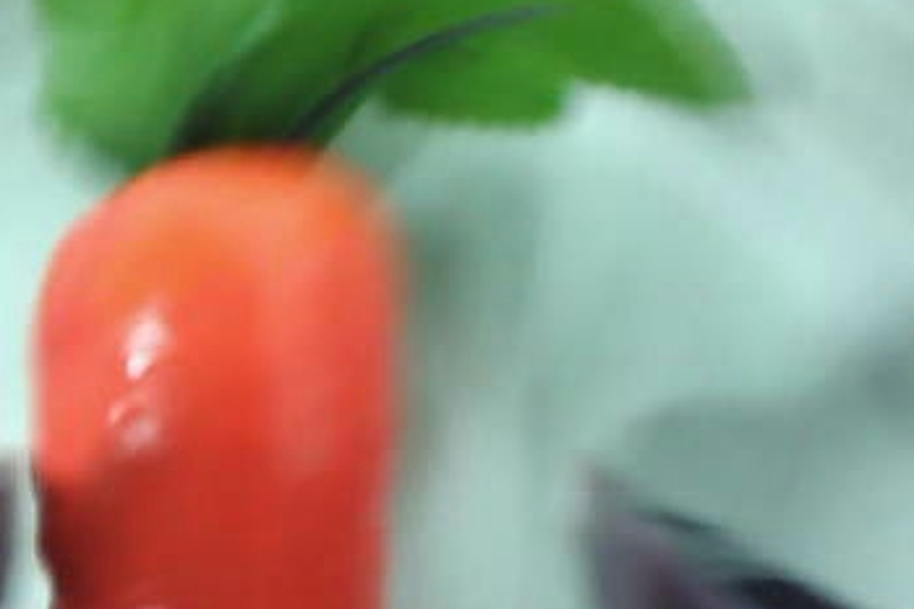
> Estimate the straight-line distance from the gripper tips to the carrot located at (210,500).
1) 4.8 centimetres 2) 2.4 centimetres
2)
